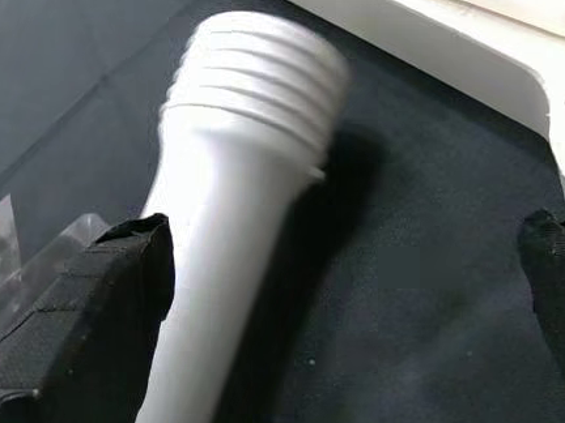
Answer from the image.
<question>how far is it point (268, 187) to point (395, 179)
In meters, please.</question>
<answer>The distance is about 0.038 meters.</answer>
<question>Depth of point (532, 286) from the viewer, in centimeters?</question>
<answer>Point (532, 286) sits about 9.8 centimeters away.</answer>
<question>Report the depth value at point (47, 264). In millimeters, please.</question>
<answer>It's 225 millimeters away.</answer>
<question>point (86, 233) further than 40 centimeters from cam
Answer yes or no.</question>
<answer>no</answer>
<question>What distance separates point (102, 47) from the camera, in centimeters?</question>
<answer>Point (102, 47) sits about 27.6 centimeters away.</answer>
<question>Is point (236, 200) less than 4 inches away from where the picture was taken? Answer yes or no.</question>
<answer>no</answer>
